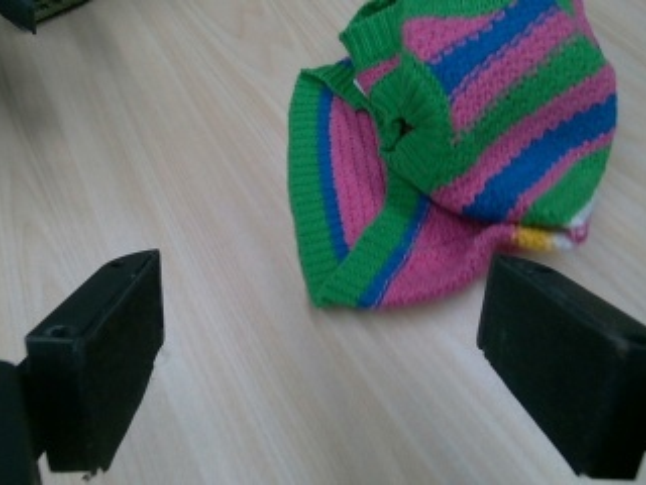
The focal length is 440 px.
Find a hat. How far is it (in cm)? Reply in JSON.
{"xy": [453, 126], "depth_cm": 17.0}
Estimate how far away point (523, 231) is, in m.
0.174
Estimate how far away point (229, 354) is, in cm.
20.4
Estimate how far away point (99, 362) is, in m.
0.067
